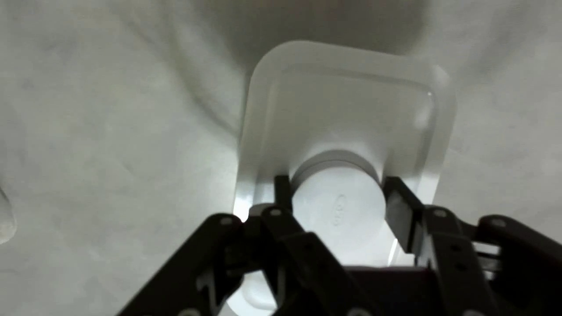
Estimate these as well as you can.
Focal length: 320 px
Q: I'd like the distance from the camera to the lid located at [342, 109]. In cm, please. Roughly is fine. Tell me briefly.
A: The lid located at [342, 109] sits 18 cm from the camera.
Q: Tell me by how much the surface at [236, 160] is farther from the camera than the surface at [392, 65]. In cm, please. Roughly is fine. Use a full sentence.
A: Compared with the surface at [392, 65], the surface at [236, 160] is farther from the lens by 11 cm.
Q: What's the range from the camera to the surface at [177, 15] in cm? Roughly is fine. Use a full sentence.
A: The distance from the camera to the surface at [177, 15] is 24 cm.
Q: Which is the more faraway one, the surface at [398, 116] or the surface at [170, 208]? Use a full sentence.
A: Between the surface at [398, 116] and the surface at [170, 208], the more distant from the lens is the surface at [170, 208].
